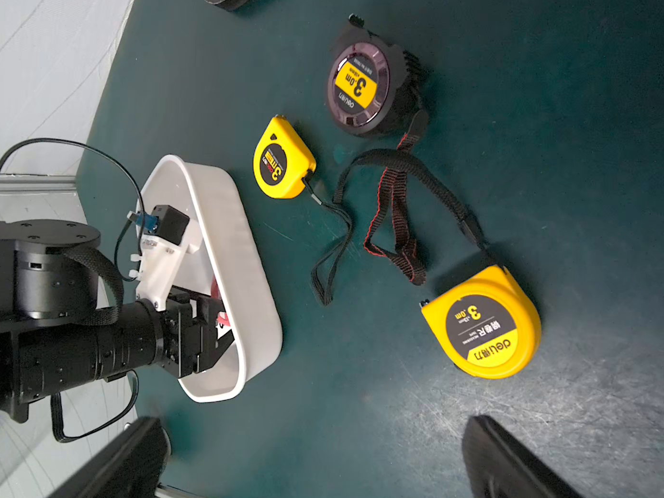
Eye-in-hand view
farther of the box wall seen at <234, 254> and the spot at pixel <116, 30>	the spot at pixel <116, 30>
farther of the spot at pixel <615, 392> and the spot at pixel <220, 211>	the spot at pixel <220, 211>
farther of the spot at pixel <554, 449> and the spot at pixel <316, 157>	the spot at pixel <316, 157>
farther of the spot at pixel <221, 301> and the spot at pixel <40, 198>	the spot at pixel <40, 198>
